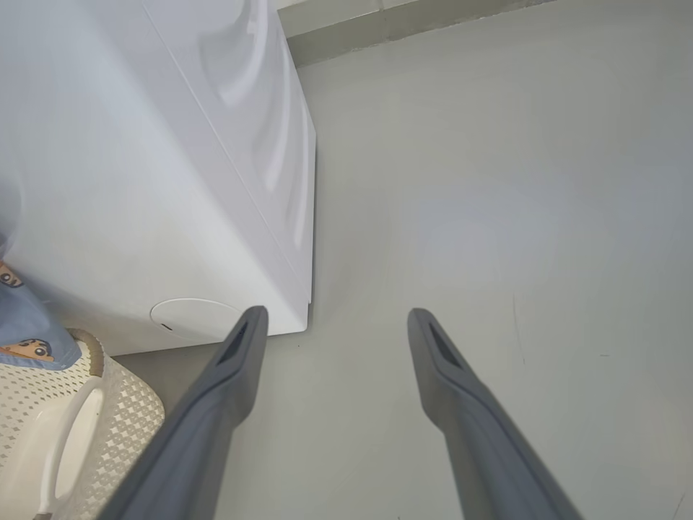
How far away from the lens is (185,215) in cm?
23.9

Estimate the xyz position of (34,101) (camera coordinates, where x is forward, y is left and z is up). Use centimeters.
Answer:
(16.9, 16.2, 8.3)

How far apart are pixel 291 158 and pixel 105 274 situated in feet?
0.796

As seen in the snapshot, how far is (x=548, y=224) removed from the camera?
42.6 centimetres

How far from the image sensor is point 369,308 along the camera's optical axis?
420 mm

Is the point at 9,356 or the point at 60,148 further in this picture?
the point at 9,356

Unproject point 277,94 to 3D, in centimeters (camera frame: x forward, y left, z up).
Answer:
(41.7, 8.2, 19.9)

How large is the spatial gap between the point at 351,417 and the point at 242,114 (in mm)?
304

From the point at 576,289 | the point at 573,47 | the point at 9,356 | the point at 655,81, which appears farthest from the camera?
the point at 573,47

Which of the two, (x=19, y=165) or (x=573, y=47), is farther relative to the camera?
(x=573, y=47)

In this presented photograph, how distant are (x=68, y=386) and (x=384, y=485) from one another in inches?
16.28

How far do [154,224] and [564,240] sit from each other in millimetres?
416

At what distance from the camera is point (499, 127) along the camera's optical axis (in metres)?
0.541

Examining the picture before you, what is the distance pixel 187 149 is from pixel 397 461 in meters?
0.310

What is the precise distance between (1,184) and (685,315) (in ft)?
1.861

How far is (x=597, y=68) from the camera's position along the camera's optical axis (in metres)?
0.563

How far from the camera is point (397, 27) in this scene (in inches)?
29.56

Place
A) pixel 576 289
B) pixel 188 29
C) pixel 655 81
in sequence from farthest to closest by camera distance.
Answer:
pixel 655 81, pixel 576 289, pixel 188 29

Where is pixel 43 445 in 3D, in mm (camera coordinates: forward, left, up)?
(427, 394, -243)

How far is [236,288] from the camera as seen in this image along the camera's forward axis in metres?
0.319

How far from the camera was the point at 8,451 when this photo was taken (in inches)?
16.41

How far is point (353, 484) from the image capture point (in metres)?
0.321

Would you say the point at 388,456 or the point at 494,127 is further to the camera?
the point at 494,127
